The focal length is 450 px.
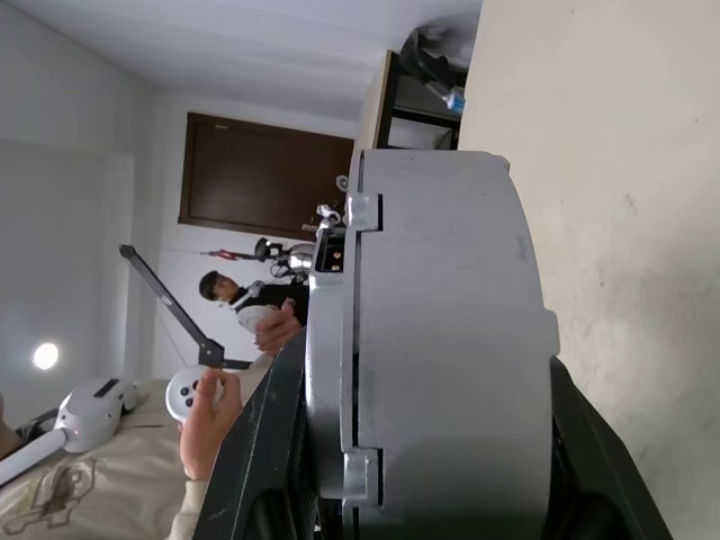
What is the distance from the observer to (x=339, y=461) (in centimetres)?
6.6

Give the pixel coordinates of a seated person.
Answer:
(243, 304)

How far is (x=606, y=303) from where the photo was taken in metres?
0.27

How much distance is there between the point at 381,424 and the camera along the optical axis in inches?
2.38

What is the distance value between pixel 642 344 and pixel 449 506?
23.0cm

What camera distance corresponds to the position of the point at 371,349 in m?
0.06

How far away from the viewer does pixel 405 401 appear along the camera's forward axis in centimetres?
6.1

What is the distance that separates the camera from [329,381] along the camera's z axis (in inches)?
2.57

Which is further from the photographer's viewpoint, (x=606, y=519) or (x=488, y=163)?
(x=488, y=163)

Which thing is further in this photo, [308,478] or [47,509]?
[47,509]

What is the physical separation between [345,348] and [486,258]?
2.6 centimetres

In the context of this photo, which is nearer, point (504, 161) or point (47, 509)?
point (504, 161)

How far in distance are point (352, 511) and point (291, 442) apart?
0.01 meters

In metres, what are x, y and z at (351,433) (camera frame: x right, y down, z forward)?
(-0.001, 0.023, 0.061)

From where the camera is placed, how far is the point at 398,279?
0.218 ft

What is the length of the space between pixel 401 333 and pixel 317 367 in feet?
0.04

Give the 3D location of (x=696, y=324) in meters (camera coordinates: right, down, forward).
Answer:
(0.162, 0.028, 0.207)

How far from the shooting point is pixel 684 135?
0.737 feet
